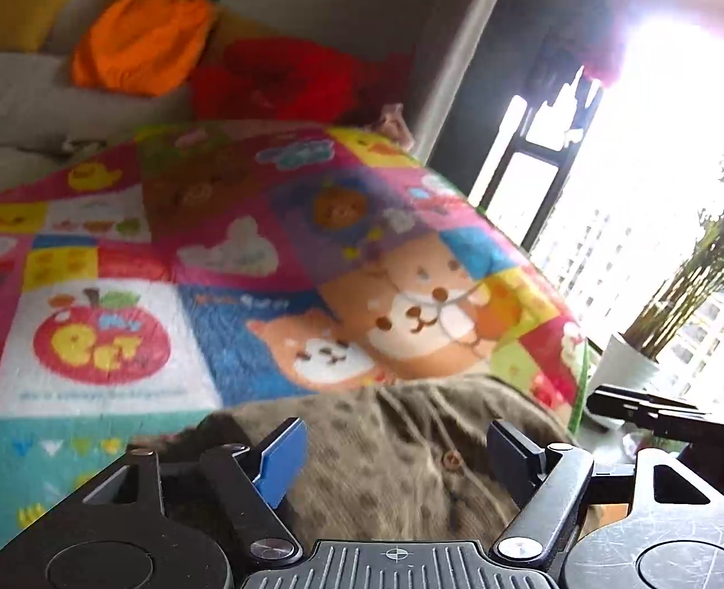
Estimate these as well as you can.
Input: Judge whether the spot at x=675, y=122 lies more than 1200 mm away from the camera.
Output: yep
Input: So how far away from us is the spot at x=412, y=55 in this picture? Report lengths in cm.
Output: About 104.9 cm from the camera.
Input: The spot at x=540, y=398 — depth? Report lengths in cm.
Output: It's 47.0 cm away.
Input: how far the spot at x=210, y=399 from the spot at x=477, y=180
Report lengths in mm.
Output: 1201 mm
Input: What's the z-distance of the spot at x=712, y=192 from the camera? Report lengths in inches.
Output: Looks like 61.5 in.
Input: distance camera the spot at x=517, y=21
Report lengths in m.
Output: Somewhere near 1.077 m.
